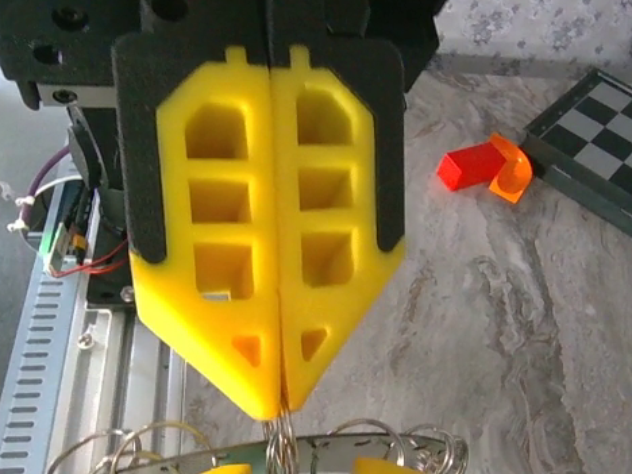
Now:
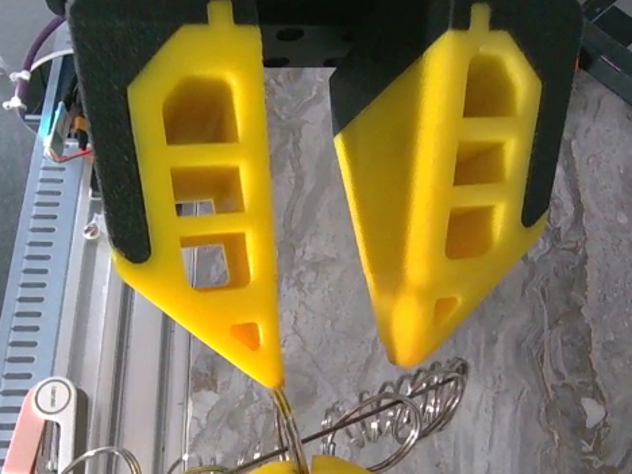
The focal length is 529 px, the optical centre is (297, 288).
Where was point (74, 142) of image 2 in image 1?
[73, 258]
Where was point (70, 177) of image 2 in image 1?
[67, 291]
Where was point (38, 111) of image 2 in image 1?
[40, 228]
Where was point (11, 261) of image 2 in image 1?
[7, 371]
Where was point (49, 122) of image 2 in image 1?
[49, 241]
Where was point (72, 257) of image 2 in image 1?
[66, 367]
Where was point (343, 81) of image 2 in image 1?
moved
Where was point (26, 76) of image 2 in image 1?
[30, 201]
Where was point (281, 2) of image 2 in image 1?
moved
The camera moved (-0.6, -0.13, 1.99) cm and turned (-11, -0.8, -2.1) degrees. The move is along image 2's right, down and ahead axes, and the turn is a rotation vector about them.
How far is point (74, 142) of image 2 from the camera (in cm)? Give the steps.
Same point in image 1: (73, 258)
Lens distortion: small
Corrected for the turn = (73, 258) rotated by (11, 0.8, 2.1) degrees = (78, 146)
Disparity in x = 78 - 74 = 4 px, too small to triangulate
Estimated depth ≈ 41.8 cm
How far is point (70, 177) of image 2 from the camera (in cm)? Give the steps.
Same point in image 1: (67, 291)
Lens distortion: small
Corrected for the turn = (67, 291) rotated by (11, 0.8, 2.1) degrees = (73, 180)
Disparity in x = 73 - 70 = 3 px, too small to triangulate
Estimated depth ≈ 40.9 cm
